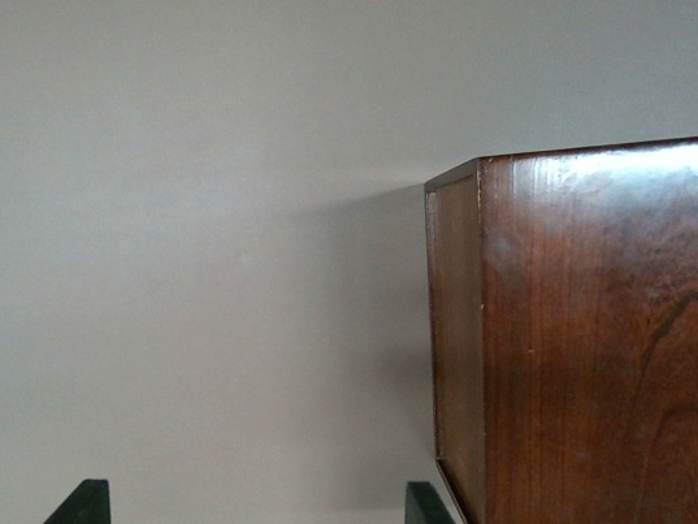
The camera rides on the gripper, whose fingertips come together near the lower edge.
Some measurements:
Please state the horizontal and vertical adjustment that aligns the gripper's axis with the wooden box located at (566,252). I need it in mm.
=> right 220 mm, up 92 mm
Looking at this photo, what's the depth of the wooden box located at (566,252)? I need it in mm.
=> 379 mm
